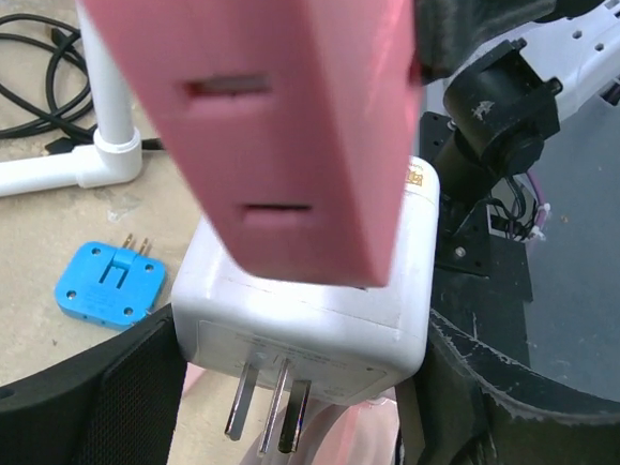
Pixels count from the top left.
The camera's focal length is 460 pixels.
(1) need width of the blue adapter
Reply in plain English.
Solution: About 6.5 cm, judging by the image.
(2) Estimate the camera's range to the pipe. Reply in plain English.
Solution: About 29.9 cm from the camera.
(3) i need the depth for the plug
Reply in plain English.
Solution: It's roughly 9.3 cm from the lens.
